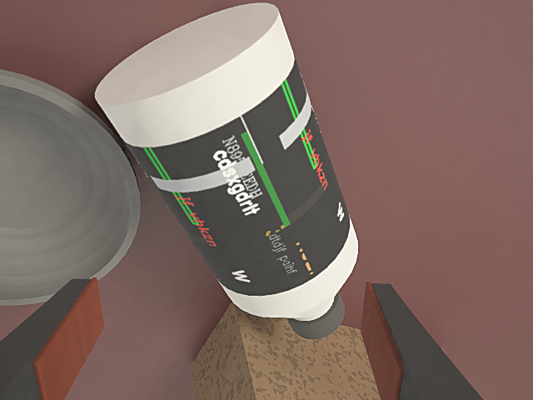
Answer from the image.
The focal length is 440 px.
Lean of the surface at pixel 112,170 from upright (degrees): 50
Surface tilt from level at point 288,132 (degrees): 36
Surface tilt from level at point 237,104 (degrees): 16
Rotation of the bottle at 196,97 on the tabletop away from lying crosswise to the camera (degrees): 69
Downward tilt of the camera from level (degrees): 54
